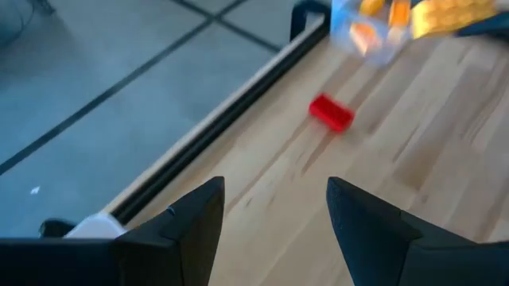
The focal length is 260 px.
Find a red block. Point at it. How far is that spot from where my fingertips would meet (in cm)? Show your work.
Where the fingertips would meet: at (280, 190), depth ≈ 11.0 cm
Red block: at (331, 112), depth ≈ 38.9 cm
Forward = object depth - fingertip depth = 38.9 - 11.0 = 27.9 cm
Right of the fingertips ≈ 10.3 cm
Down from the fingertips ≈ -6.9 cm
Total distance = sqrt(forward^2 + right^2 + down^2) = sqrt(27.9^2 + 10.3^2 + (-6.9)^2) = 30.5 cm
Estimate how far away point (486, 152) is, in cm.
35.6
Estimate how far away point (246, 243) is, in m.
0.314
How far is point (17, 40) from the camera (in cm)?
203.7
